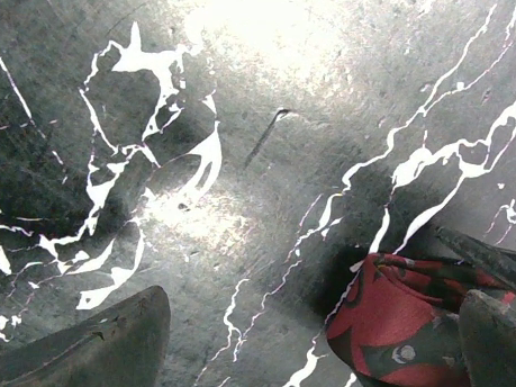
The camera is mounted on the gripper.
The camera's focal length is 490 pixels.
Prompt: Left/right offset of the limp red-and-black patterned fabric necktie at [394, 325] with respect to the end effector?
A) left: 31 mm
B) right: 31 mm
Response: B

